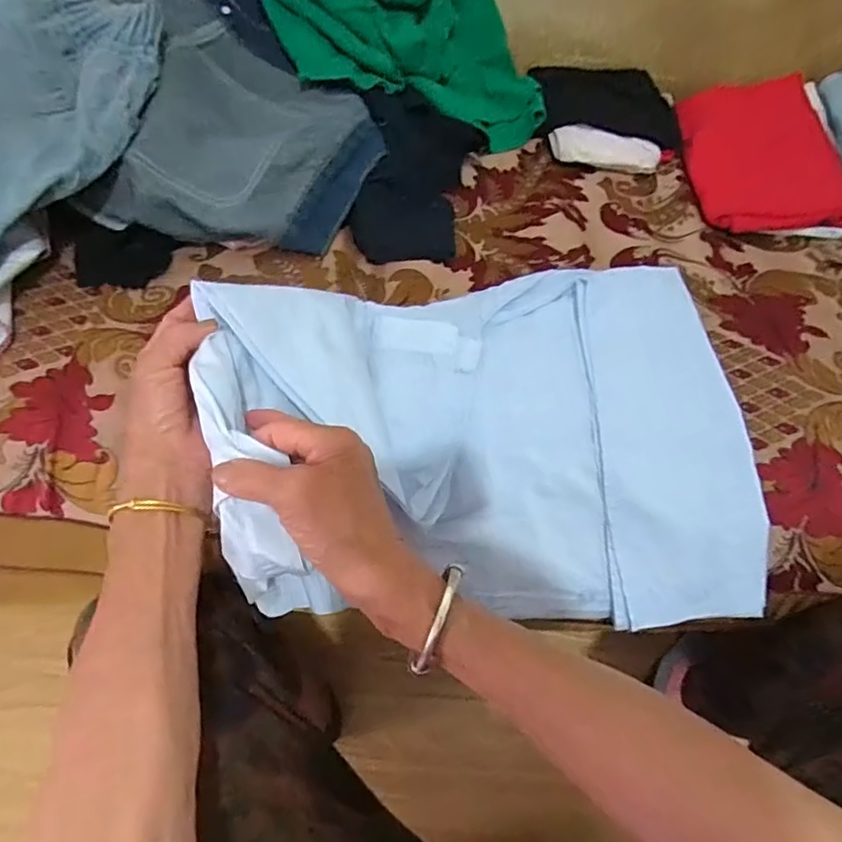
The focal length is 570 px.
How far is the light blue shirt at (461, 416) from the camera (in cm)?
42.3
